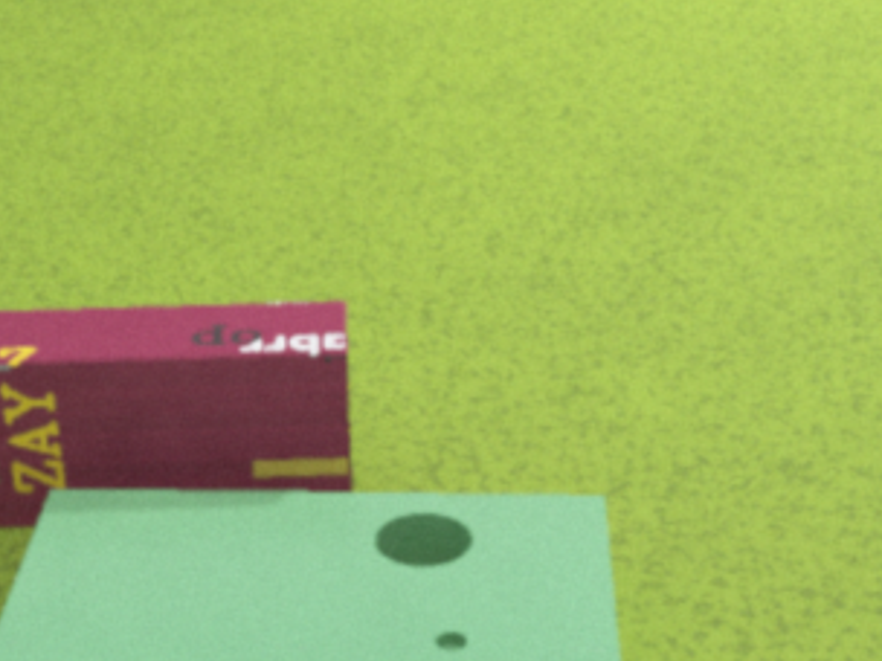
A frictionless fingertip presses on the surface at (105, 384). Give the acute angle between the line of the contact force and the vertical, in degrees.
90°
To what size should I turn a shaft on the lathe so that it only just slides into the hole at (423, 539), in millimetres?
25 mm
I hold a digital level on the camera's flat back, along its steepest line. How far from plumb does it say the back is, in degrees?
27°
